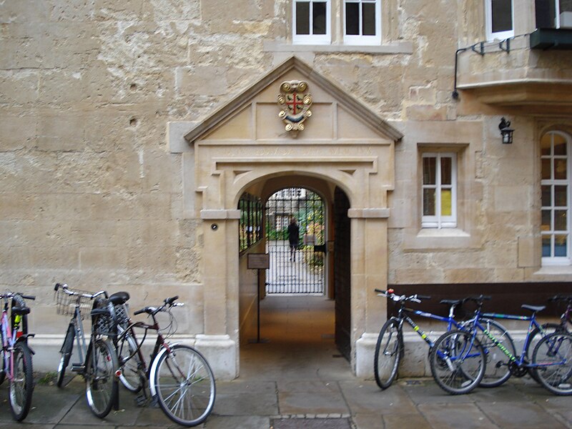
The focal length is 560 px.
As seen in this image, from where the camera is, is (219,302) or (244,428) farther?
(219,302)

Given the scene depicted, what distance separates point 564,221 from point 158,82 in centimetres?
549

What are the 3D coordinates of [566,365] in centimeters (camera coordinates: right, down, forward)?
(322, 173, 648)

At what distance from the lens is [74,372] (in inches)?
255

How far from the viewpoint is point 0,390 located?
20.7ft

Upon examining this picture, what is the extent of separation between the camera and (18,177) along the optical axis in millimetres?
6883

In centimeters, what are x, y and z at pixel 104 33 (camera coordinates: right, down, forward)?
(-221, -220, 686)

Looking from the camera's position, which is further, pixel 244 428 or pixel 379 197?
pixel 379 197

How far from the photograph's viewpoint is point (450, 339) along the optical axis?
252 inches

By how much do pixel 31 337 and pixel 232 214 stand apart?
9.21ft

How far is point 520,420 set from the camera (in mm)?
5637

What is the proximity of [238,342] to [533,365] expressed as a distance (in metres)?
3.45

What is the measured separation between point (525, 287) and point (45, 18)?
6749 mm

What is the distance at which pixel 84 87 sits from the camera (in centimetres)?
689

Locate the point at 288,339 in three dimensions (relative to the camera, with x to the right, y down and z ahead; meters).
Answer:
(0.04, 2.07, 9.37)

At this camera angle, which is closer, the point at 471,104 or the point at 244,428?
the point at 244,428

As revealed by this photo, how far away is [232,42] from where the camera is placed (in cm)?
688

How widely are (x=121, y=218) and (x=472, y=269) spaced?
4378mm

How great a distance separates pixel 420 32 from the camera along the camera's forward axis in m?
6.98

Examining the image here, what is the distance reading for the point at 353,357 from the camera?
23.3ft

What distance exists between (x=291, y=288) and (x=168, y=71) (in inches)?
397
